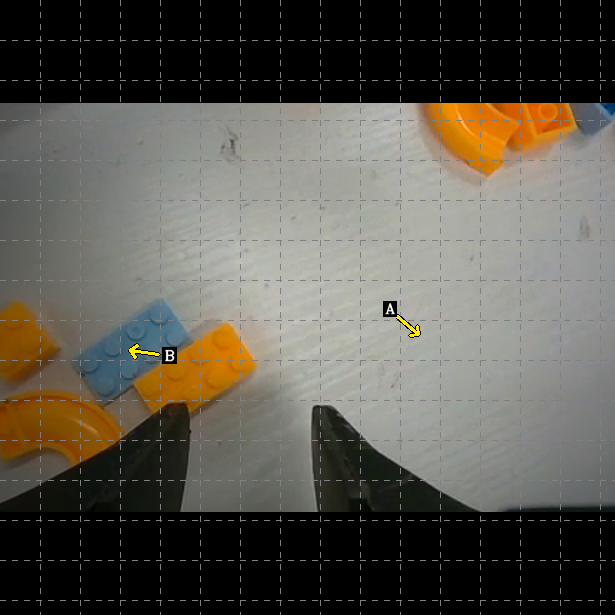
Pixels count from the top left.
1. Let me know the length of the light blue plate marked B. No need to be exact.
32mm
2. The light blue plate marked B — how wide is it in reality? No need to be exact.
15mm
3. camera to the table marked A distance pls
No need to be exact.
175mm
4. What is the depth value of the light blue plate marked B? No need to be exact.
160mm
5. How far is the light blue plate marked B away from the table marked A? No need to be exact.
88mm
